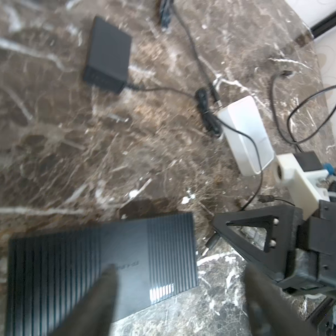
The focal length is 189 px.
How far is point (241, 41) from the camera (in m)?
0.351
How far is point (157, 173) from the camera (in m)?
0.203
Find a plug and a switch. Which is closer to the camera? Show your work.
Plug: at (210, 247), depth ≈ 23.1 cm
Switch: at (76, 261), depth ≈ 12.7 cm
Compare the depths: 12.7 < 23.1
Closer: switch
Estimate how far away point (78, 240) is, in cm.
12.9
